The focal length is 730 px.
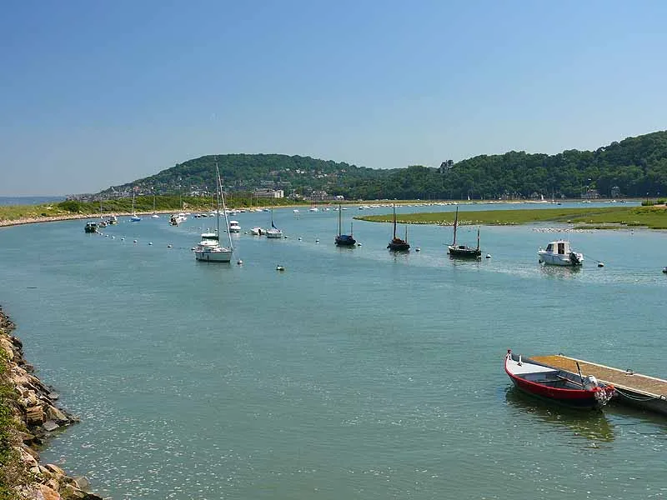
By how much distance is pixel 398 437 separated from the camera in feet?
90.0

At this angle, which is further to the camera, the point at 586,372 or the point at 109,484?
the point at 586,372

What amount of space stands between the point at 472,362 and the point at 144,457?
1792cm

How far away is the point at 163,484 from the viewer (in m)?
24.1

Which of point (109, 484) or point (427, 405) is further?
point (427, 405)

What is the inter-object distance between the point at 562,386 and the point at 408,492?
10876mm

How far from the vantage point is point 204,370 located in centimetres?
3709

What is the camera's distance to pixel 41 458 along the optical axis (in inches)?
1007

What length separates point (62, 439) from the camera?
27.8 m

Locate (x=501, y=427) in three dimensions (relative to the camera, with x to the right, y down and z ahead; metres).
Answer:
(6.54, 6.93, 28.53)

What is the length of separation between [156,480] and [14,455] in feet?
17.6

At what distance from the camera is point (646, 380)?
31625 mm

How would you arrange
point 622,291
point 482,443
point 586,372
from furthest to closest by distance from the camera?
point 622,291
point 586,372
point 482,443

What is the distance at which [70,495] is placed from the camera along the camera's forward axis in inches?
841

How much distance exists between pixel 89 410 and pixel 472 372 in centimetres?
1780

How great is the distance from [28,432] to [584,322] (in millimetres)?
34927

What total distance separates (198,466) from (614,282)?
51.6 meters

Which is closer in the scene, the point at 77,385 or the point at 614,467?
the point at 614,467

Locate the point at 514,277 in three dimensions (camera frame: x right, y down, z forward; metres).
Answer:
(18.00, 2.69, 72.75)

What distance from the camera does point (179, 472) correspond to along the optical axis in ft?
82.0

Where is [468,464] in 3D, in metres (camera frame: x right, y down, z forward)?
(4.65, 7.37, 25.17)

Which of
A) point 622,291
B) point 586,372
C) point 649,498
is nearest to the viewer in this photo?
point 649,498

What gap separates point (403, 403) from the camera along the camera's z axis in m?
31.3
